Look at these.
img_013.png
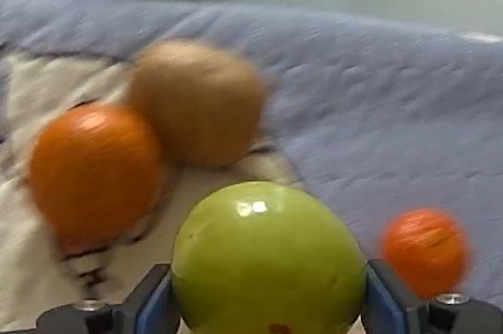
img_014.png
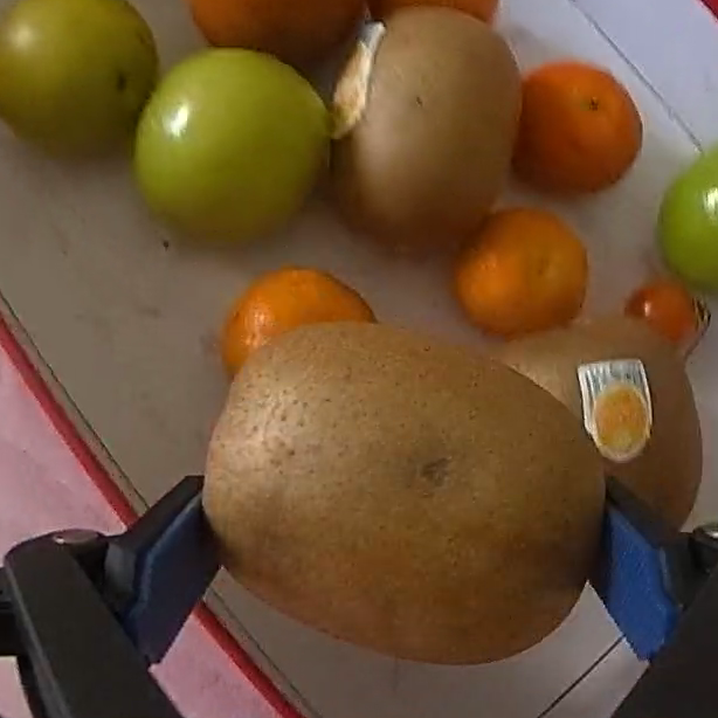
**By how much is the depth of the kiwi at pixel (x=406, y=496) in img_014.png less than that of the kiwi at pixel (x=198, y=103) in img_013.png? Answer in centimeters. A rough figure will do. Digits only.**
15

